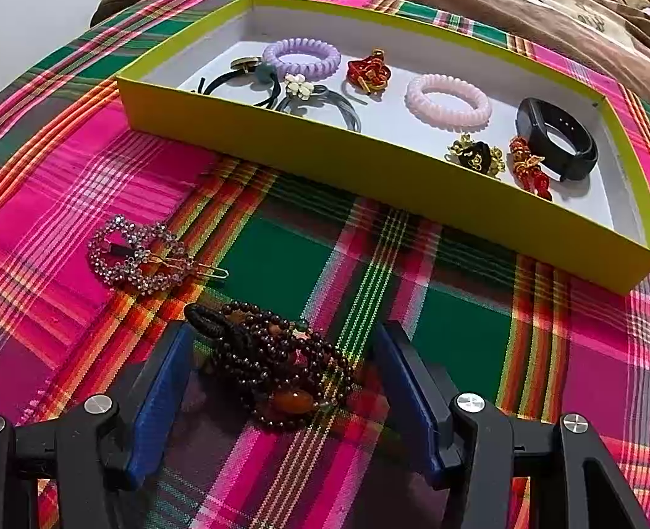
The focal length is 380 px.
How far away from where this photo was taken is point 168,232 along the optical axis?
0.146 meters

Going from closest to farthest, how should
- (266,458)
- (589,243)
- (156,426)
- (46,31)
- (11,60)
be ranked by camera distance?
1. (156,426)
2. (266,458)
3. (589,243)
4. (11,60)
5. (46,31)

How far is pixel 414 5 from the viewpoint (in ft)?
1.064

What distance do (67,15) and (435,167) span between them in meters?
1.646

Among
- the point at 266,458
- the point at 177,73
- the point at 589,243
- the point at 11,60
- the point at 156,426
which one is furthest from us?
the point at 11,60

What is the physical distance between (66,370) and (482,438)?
13.1 cm

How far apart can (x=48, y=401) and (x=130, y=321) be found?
4.5 cm

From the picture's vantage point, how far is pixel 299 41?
0.768 feet

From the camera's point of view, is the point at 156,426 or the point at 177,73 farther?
the point at 177,73

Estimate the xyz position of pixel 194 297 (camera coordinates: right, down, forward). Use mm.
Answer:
(-47, 12, 132)

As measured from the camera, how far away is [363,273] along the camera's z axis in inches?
5.66

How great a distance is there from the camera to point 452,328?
0.439 feet

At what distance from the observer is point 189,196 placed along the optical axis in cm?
15.8

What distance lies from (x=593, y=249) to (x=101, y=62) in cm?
34.2

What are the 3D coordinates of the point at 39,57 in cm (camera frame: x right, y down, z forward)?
(-108.0, -78.5, 98.7)

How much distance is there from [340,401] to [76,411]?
3.08 inches

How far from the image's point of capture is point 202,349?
0.120 m

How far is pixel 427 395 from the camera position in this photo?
8.5 centimetres

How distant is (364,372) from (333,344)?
14mm

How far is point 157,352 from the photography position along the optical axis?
95 mm

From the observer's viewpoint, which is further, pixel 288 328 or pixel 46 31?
pixel 46 31

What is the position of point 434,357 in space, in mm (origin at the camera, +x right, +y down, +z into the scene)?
(39, 33, 127)
